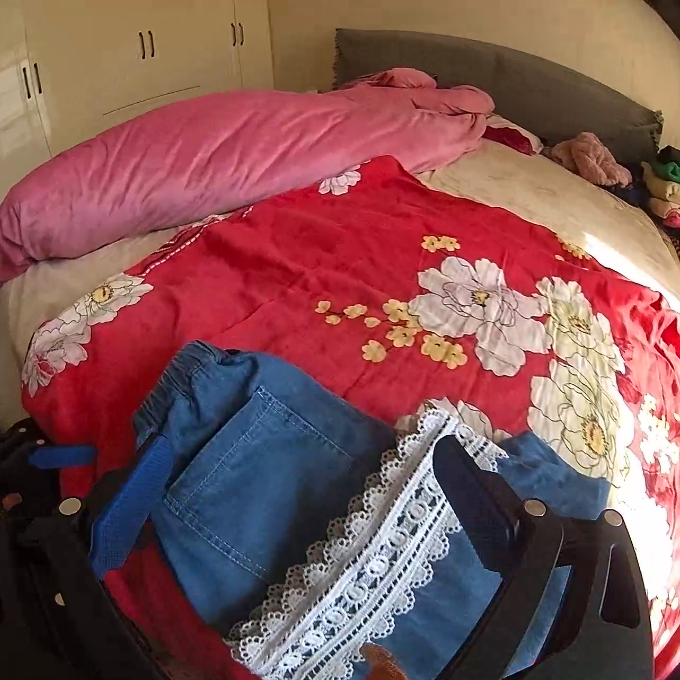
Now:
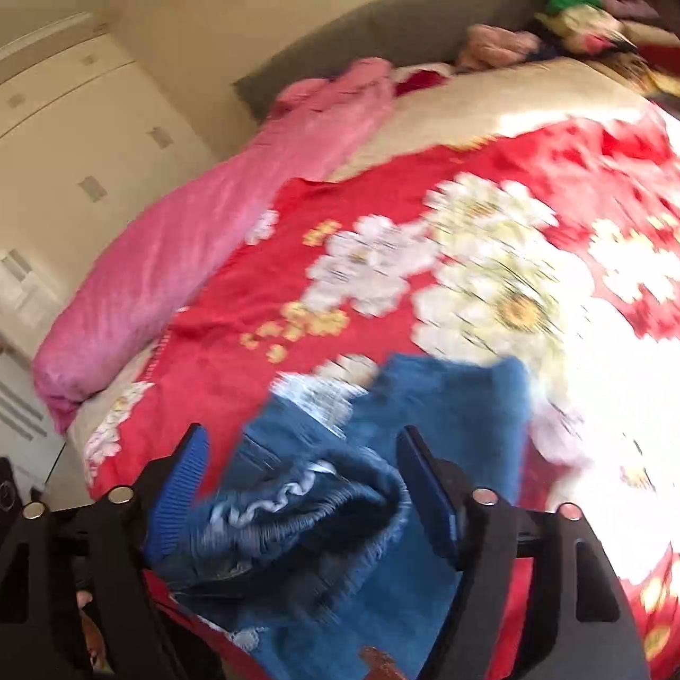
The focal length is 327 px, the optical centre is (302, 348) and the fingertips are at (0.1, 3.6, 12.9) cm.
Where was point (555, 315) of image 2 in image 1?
[613, 453]
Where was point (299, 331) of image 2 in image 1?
[404, 338]
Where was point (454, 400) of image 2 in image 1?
[568, 494]
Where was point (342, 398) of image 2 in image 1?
[489, 454]
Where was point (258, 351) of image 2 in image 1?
[344, 333]
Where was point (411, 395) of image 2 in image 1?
[543, 476]
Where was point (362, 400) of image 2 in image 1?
[505, 463]
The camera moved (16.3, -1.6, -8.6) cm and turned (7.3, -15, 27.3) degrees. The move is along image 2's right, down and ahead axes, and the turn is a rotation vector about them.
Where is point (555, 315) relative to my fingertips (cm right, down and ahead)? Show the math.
Match in image 1: (613, 453)
Lens distortion: too large to triangulate
Depth by eye ≈ 18.7 cm
Right of the camera ≈ 18.7 cm
Down from the camera ≈ -2.4 cm
From the fingertips = (right, down, depth) - fingertips = (18.7, -2.4, 18.7) - (0.1, 3.6, 12.9) = (18.6, -6.0, 5.8) cm
Between the fingers? no
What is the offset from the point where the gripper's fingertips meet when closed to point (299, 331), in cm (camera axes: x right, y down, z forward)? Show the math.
Match in image 1: (404, 338)
Lens distortion: small
With the camera's turn undone = (404, 338) rotated by (-7.3, 15, -27.3) degrees = (496, 307)
Parallax in x = 496 - 299 = 197 px
Pixels from centre = 496 - 302 = 194 px
Depth = (focal length × move right - pixels from centre × move ahead) / parallax = (327 × 16.3 - 194 × (-8.6)) / 197 = (5330.1 - (-1668.4)) / 197 = 6998.5 / 197 = 35.5 cm
Right of the camera = (x - centre x) × depth / focal length = (299 - 302) × 35.5 / 327 = -0.3 cm
Down from the camera = (y - centre y) × depth / focal length = (331 - 348) × 35.5 / 327 = -1.8 cm
From the fingertips = (right, down, depth) - fingertips = (-0.3, -1.8, 35.5) - (0.1, 3.6, 12.9) = (-0.4, -5.4, 22.6) cm
Between the fingers? no
